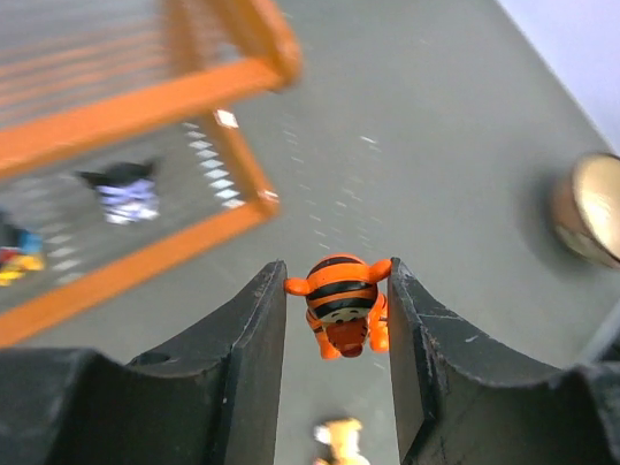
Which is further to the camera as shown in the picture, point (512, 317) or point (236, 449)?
point (512, 317)

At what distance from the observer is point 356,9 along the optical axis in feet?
1.668

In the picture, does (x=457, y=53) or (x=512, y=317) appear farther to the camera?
(x=457, y=53)

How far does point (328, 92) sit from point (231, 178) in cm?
14.8

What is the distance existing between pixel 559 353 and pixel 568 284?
80 millimetres

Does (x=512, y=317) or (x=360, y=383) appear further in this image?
(x=512, y=317)

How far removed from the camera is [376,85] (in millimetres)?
482

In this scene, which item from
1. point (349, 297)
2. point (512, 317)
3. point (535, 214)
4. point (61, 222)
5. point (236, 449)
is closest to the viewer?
point (236, 449)

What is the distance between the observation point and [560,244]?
0.496 metres

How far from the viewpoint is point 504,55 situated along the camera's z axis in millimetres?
569

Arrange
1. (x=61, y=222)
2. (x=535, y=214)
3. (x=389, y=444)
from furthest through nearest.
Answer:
(x=535, y=214) > (x=389, y=444) > (x=61, y=222)

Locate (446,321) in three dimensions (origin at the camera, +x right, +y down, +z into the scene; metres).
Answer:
(0.029, 0.019, 0.093)

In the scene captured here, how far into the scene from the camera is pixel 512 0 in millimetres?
612

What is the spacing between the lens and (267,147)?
0.418m

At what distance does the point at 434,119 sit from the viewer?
0.494m

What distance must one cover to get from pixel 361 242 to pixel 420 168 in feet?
0.372

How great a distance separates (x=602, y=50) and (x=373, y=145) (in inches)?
15.12

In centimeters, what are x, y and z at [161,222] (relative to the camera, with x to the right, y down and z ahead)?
(-11.8, -0.8, 36.4)

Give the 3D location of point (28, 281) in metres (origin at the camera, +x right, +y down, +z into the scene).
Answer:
(-0.196, 0.034, 0.322)

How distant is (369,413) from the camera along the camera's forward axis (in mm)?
372

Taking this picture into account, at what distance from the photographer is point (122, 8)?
0.260 meters

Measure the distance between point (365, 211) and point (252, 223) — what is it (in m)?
0.119

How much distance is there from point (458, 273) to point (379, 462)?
18.8 centimetres
